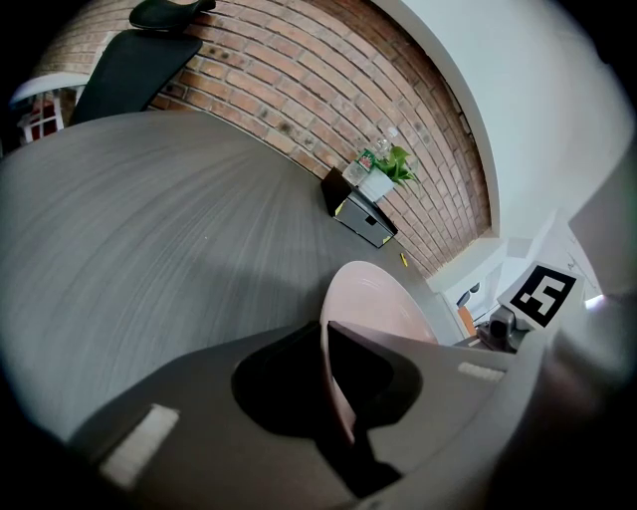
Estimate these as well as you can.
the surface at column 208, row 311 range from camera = 3.3 inches
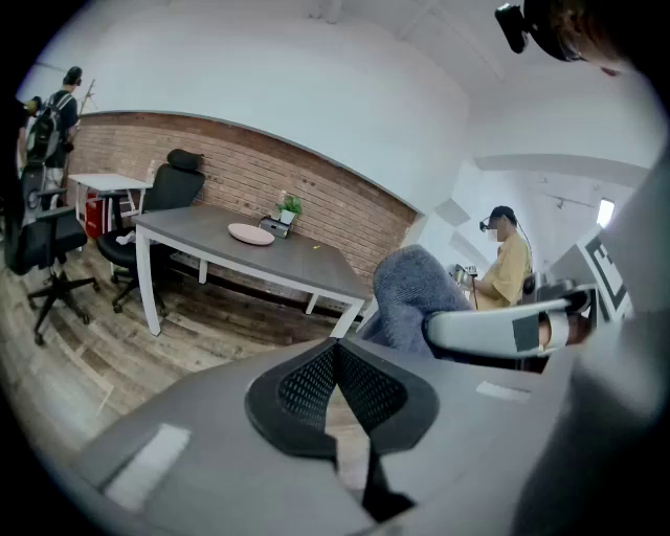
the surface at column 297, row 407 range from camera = 2.4 inches
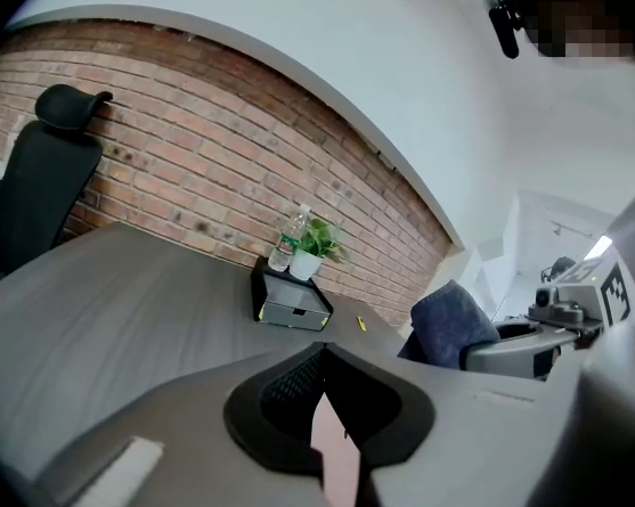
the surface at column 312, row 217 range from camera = 26.8 inches
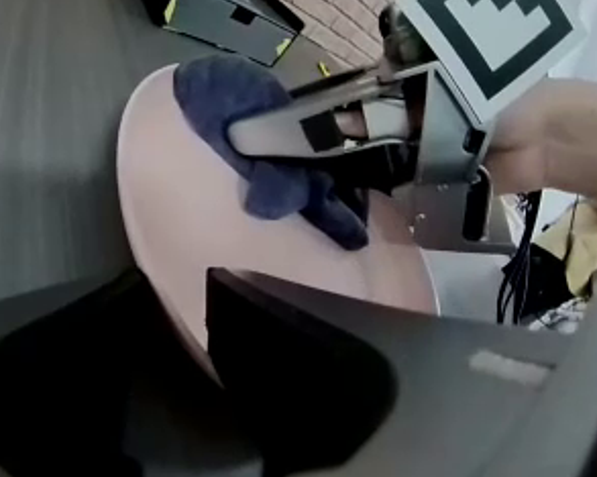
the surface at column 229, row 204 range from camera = 7.3 inches
